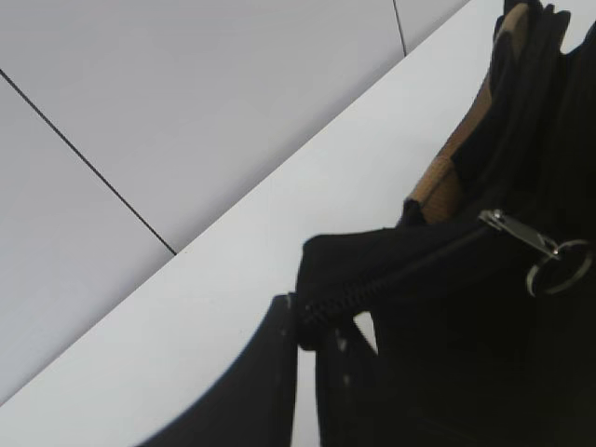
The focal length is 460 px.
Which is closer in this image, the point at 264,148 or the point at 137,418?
the point at 137,418

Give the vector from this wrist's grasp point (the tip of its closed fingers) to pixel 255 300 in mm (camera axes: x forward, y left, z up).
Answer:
(246, 36, -42)

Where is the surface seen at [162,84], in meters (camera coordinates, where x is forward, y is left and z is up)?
(0.373, 0.110, 0.101)

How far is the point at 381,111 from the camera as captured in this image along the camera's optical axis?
46.4cm

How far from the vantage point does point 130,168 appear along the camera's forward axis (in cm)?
38.4

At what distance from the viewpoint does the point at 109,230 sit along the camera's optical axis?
39.3 centimetres

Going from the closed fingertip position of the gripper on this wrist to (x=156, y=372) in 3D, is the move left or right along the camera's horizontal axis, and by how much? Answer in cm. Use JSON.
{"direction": "left", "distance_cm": 11.2}

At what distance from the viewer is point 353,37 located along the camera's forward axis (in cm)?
48.9

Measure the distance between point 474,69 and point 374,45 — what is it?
0.12 m

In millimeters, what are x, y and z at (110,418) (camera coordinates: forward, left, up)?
(347, 141, -158)

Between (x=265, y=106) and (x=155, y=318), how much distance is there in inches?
8.71

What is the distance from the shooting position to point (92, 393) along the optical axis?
368mm

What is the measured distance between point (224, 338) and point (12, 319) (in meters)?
0.17

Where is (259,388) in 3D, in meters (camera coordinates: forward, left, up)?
(0.077, 0.006, -0.030)

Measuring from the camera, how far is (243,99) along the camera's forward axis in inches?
16.95

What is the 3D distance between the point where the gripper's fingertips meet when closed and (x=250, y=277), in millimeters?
269

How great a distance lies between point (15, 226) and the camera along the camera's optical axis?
1.125 ft

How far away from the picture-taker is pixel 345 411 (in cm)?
7.0

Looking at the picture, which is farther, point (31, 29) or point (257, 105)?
point (257, 105)

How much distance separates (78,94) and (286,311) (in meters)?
0.30

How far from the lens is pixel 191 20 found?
0.37 m

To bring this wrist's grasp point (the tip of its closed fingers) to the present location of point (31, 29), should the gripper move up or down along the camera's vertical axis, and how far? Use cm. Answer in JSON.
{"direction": "up", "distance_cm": 14.8}

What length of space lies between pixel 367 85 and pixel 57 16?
327 millimetres

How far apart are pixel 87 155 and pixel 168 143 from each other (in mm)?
67
